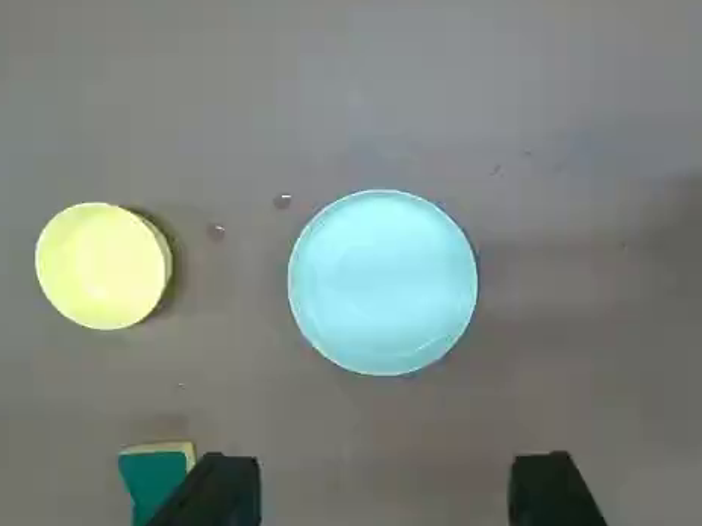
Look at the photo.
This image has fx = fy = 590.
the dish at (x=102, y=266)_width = 12 centimetres
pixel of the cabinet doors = not found
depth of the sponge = 59 centimetres
